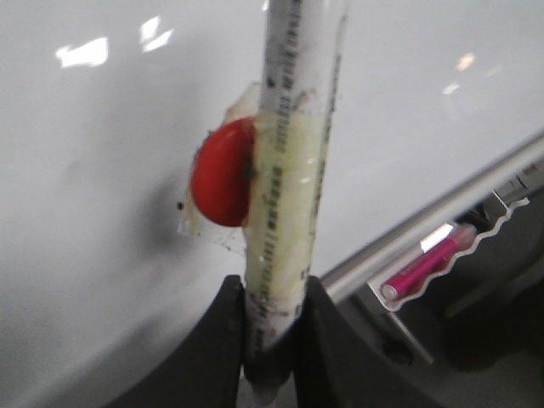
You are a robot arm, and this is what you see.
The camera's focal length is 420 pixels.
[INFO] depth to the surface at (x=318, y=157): 77 mm.
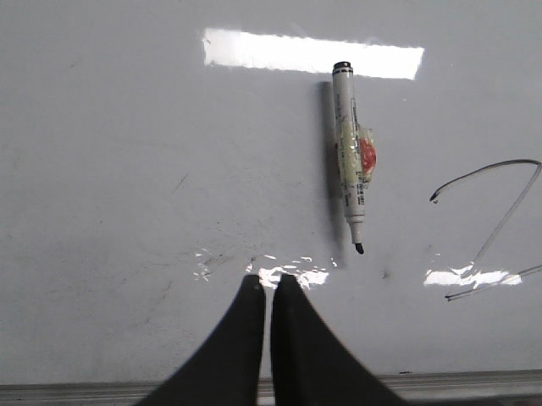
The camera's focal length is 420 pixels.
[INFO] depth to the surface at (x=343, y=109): 295 mm.
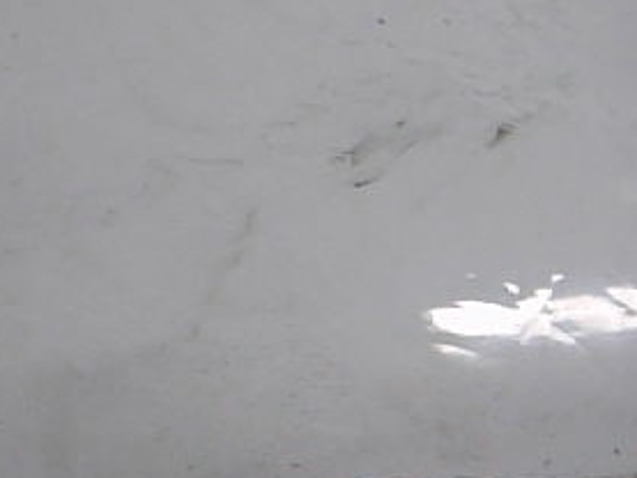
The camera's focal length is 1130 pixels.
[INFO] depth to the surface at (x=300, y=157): 229 mm.
